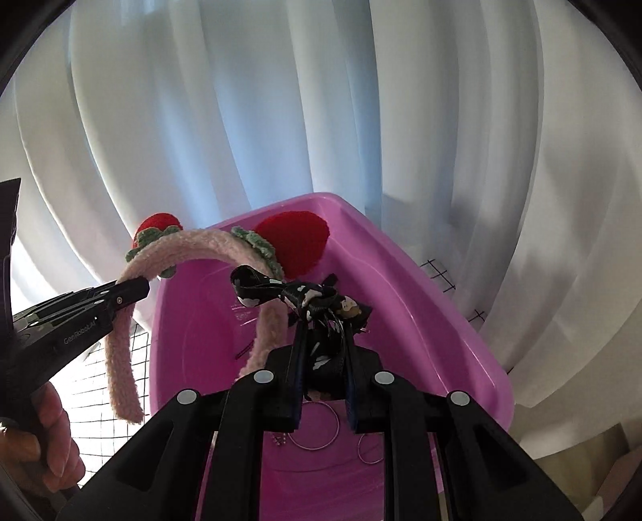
The point at (x=259, y=218) is how far from the camera? Use a full sentence. Answer: In camera coordinates, the point at (x=259, y=218) has a depth of 13 in.
The point at (x=446, y=189) is how far from the camera? Use a full sentence. Answer: In camera coordinates, the point at (x=446, y=189) has a depth of 14 in.
The point at (x=192, y=250) is how far from the camera? Use a full sentence. Answer: In camera coordinates, the point at (x=192, y=250) has a depth of 7 in.
The point at (x=337, y=322) is how far from the camera? Use a full sentence. Answer: In camera coordinates, the point at (x=337, y=322) has a depth of 4 in.
